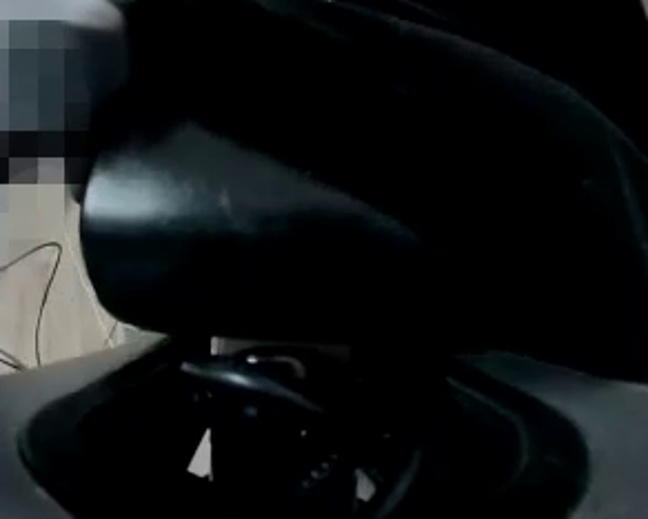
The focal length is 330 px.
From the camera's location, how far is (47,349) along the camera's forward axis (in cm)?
131.0

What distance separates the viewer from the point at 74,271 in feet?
4.708

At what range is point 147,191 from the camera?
7.0 centimetres

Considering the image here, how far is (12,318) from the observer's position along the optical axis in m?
1.402

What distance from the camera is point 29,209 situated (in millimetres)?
1633

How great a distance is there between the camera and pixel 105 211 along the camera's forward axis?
0.069 metres

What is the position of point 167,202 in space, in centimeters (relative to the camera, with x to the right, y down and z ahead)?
(-3.6, -1.2, 7.2)

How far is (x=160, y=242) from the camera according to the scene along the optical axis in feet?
0.241

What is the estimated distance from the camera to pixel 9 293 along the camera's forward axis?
1.478 meters

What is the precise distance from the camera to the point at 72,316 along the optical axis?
135.3cm
